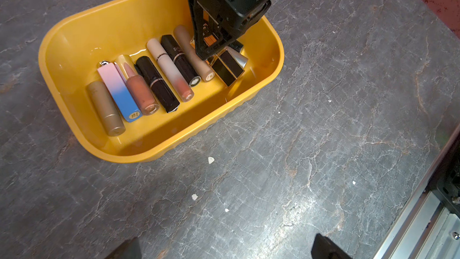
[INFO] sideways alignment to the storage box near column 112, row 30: 13.8 centimeters to the left
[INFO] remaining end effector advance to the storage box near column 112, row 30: 19.1 centimeters
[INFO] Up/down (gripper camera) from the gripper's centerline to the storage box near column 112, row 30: up
